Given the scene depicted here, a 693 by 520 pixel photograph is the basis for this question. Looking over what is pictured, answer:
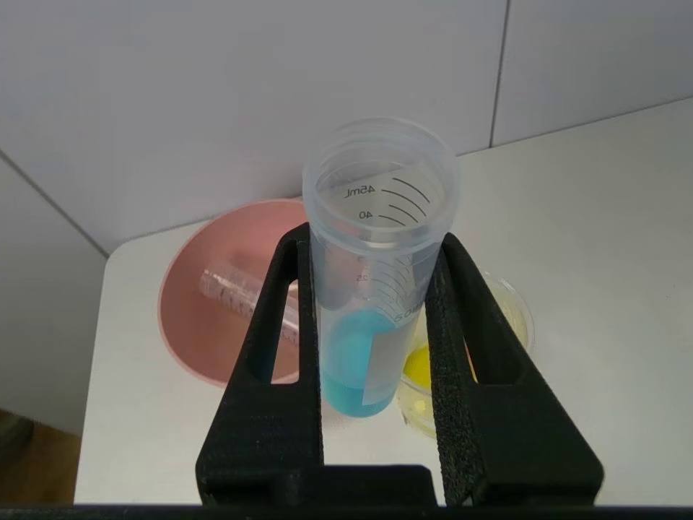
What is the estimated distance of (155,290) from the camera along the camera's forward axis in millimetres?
437

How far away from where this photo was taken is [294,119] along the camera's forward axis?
0.385 meters

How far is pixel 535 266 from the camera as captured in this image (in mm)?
388

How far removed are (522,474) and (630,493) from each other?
0.299 metres

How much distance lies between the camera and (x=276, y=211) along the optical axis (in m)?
0.369

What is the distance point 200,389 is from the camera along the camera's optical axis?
382 millimetres

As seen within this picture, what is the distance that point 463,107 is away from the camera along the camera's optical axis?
0.411 metres

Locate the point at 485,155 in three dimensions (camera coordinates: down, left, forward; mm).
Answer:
(-101, -134, 455)

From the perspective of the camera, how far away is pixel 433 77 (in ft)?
1.246

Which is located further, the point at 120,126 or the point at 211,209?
the point at 211,209

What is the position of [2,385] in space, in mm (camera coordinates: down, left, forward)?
(193, 530, 690)

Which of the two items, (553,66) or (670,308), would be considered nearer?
(670,308)

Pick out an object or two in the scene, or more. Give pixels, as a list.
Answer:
- beaker (419, 369)

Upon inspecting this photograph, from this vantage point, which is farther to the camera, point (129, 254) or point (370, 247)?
point (129, 254)

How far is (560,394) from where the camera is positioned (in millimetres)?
334

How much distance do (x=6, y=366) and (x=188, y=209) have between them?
0.432 meters

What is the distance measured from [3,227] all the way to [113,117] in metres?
0.168

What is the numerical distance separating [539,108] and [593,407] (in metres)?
0.262
